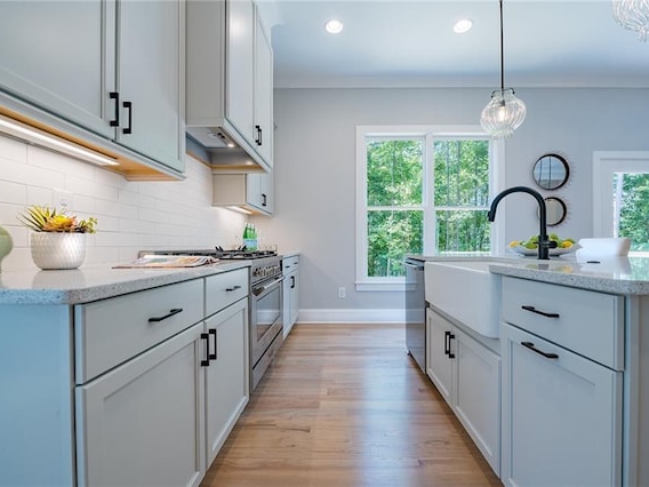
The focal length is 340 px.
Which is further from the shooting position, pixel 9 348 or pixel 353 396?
pixel 353 396

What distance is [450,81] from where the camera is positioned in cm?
409

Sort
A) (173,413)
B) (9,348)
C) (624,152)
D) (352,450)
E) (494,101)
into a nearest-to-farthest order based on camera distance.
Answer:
(9,348), (173,413), (352,450), (494,101), (624,152)

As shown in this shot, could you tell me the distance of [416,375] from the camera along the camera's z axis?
2.46 m

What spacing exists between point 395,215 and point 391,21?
2.07 metres

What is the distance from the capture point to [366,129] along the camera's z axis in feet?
13.6

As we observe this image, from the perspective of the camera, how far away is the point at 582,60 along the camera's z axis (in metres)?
3.72

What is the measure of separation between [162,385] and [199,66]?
61.9 inches

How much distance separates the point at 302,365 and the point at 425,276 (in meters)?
1.23

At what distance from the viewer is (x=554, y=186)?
411 centimetres

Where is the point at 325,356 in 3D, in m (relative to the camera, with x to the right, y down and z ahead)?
(0.01, 0.97, 2.93)

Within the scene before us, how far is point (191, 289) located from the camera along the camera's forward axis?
1224 mm

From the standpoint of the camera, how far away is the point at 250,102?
2267 millimetres

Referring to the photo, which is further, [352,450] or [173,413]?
[352,450]

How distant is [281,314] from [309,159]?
2.09m

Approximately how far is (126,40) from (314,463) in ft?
6.13

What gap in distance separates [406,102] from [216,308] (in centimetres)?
365

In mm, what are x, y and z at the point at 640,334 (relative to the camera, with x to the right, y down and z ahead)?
(675, 194, 705)

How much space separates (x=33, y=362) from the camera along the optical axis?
2.31ft

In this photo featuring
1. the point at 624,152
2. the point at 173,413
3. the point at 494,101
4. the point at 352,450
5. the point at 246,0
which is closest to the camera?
the point at 173,413

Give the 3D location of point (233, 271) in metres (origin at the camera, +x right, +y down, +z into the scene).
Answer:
(-0.45, 0.14, 1.69)

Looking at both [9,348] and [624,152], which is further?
[624,152]

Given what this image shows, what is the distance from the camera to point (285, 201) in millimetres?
4193
